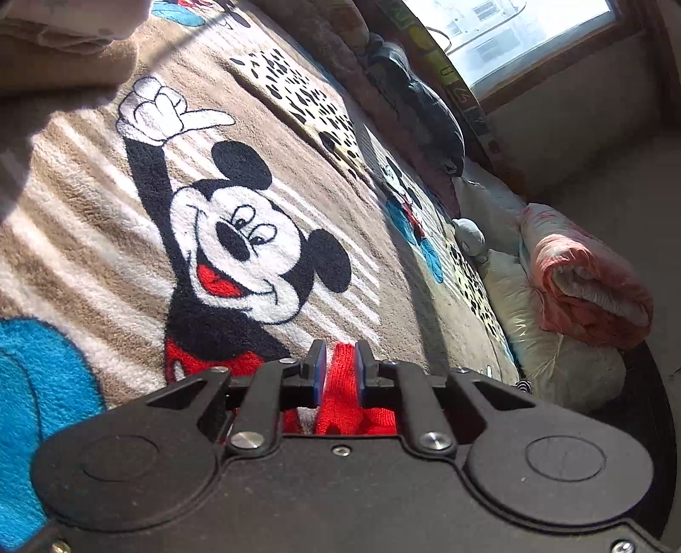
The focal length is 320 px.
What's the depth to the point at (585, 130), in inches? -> 52.4 inches
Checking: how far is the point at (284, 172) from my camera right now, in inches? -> 11.5 inches
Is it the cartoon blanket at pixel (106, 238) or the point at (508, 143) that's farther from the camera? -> The point at (508, 143)
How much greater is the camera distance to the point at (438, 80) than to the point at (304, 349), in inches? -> 40.6 inches
